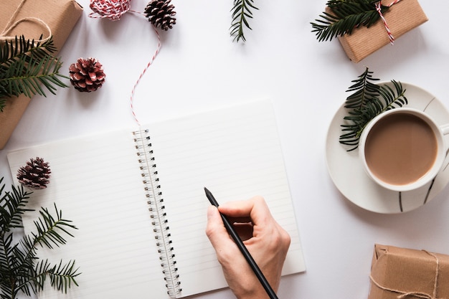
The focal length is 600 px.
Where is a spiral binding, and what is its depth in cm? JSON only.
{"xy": [157, 211], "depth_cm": 68.9}
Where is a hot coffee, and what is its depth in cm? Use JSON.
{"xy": [400, 148], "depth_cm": 64.4}
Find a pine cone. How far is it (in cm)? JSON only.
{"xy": [87, 74], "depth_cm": 67.2}
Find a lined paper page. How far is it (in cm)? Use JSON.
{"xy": [226, 174], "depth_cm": 68.7}
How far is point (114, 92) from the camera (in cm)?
69.0
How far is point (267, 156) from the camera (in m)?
0.69
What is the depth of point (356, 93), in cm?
65.8
